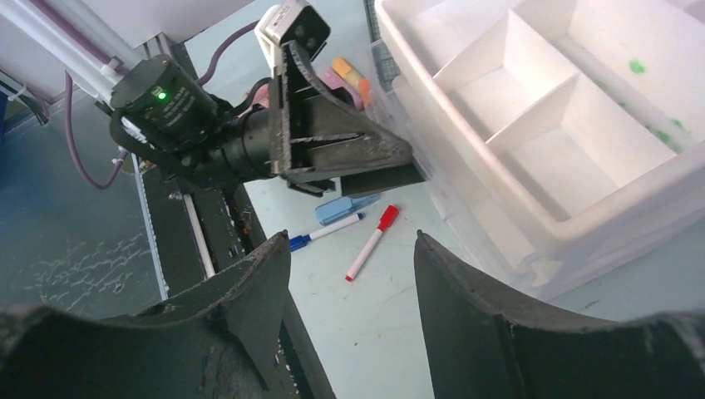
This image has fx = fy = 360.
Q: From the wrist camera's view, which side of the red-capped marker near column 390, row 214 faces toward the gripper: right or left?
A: left
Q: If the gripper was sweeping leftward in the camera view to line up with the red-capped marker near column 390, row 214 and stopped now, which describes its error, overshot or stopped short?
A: overshot
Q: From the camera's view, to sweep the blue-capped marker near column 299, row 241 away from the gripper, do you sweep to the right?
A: no
